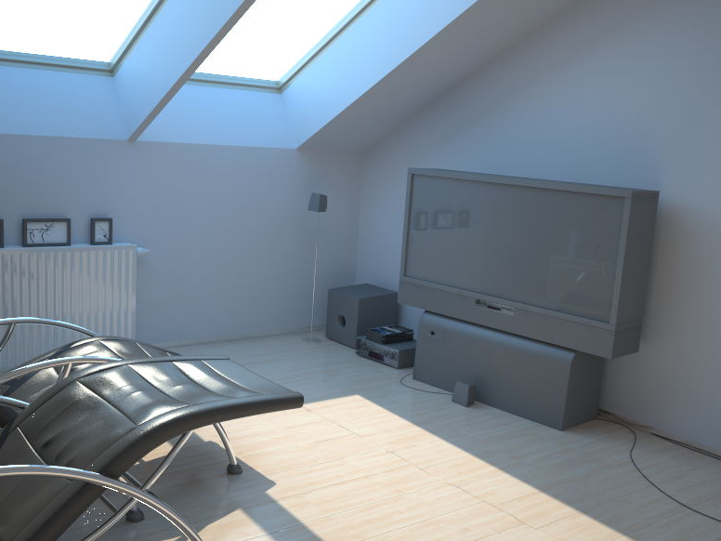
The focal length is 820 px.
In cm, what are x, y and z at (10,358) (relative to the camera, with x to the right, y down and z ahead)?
(-225, 56, 528)

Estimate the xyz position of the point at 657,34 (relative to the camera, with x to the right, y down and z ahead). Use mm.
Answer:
(1716, -1360, 4785)

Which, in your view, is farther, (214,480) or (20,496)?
(214,480)

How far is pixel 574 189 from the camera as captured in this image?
475cm

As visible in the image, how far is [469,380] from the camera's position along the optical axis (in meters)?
5.36

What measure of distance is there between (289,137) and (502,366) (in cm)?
259

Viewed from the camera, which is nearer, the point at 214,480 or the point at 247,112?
the point at 214,480

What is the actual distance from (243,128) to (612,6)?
2.78 m

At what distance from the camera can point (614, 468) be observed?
4.35 metres

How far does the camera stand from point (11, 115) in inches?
206

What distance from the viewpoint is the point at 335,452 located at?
4.31m

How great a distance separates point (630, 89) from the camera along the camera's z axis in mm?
4938

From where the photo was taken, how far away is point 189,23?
192 inches

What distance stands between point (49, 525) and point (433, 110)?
454 centimetres

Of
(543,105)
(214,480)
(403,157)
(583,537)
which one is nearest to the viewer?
(583,537)

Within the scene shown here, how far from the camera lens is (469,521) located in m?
3.63

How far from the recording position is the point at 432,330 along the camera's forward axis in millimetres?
5581

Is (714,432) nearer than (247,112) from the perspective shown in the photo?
Yes

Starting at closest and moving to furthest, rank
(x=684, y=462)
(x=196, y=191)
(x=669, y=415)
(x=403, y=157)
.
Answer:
(x=684, y=462)
(x=669, y=415)
(x=196, y=191)
(x=403, y=157)

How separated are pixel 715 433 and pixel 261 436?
254 centimetres

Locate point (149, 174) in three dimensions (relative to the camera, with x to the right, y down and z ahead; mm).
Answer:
(-1481, -673, 5792)

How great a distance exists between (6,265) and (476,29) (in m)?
3.33

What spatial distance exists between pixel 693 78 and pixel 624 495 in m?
2.33
